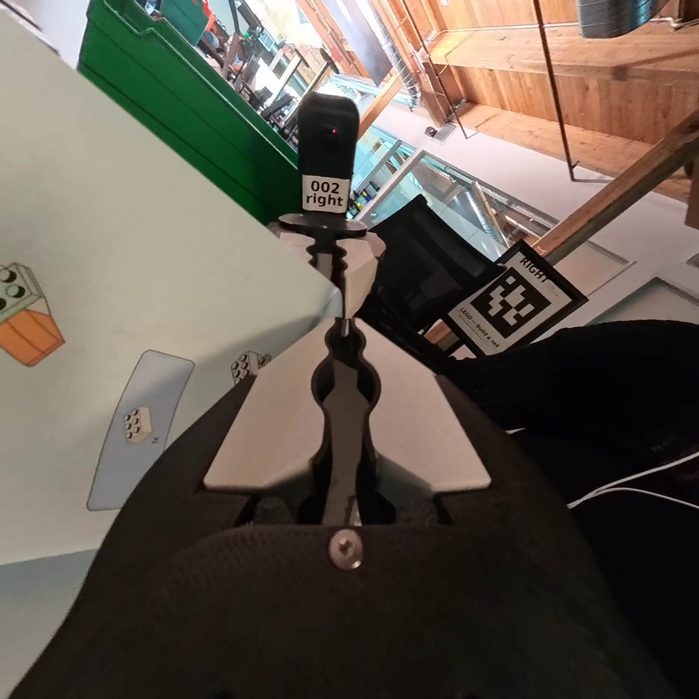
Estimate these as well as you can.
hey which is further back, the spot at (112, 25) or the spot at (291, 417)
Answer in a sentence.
In terms of distance to the camera, between the spot at (112, 25) and the spot at (291, 417) the larger belongs to the spot at (112, 25).
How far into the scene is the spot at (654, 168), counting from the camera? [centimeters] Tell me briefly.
The camera is separated from the spot at (654, 168) by 202cm.
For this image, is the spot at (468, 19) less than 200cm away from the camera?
nope
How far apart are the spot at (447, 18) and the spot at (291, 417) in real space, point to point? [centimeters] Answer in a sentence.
The spot at (447, 18) and the spot at (291, 417) sit about 664cm from each other.
